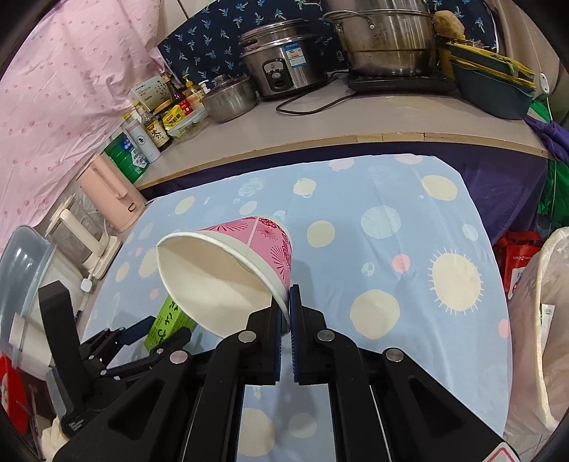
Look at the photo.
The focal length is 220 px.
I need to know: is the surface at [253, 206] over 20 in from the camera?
No
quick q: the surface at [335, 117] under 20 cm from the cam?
No
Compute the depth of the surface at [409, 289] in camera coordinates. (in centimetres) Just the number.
17.8
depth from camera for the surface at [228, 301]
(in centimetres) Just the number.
14.6
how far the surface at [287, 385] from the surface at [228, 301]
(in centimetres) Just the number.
9.6
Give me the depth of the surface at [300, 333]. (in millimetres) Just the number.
81
